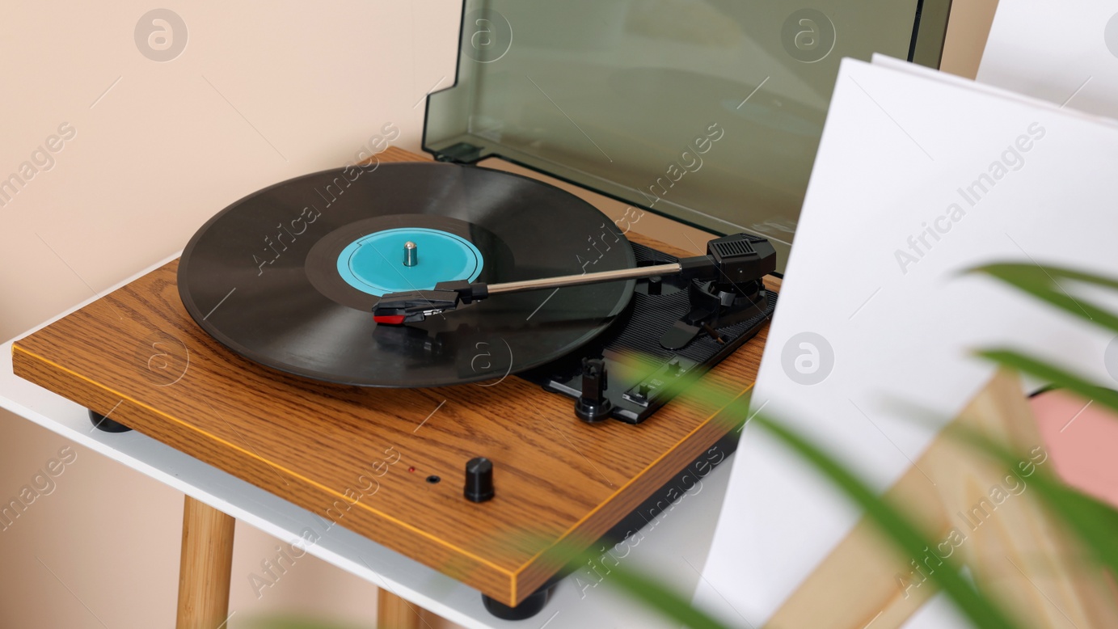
approx. length of the black vinyl record at (365, 213) (centimeters) = 30.8
measured depth of the wooden turntable base (centimeters) = 101.8
the black vinyl record at (365, 213) depth (centimeters) = 123.9
